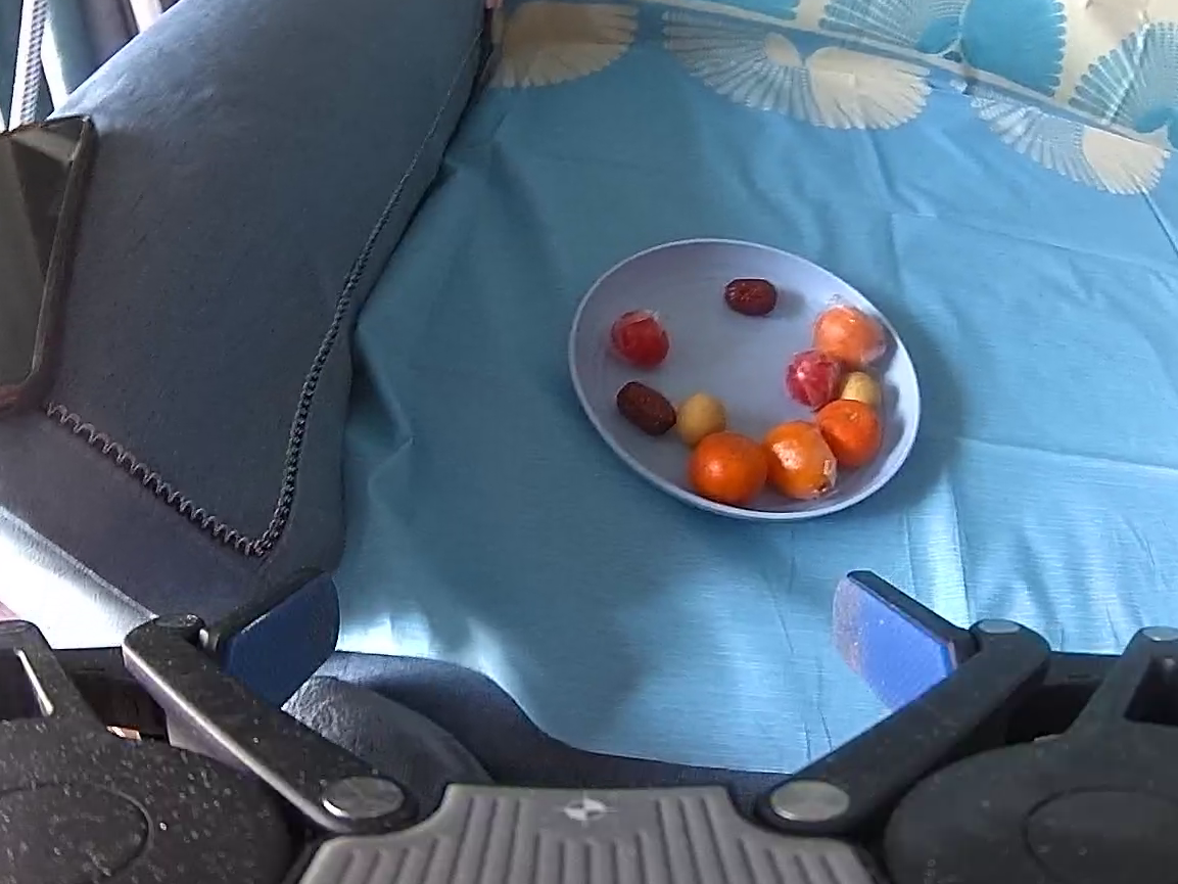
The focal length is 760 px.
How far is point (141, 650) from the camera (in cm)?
8.1
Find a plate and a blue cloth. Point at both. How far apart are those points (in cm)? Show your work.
Plate: pixel (728, 354), depth: about 43.7 cm
Blue cloth: pixel (1172, 414), depth: about 43.1 cm
Difference across the image: about 34.1 cm
Depth difference = 43.7 - 43.1 = 0.6 cm
Straight-line distance = sqrt(difference across the image^2 + depth difference^2) = sqrt(34.1^2 + 0.6^2) = 34.1 cm
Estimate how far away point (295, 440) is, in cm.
32.1
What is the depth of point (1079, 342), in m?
0.470
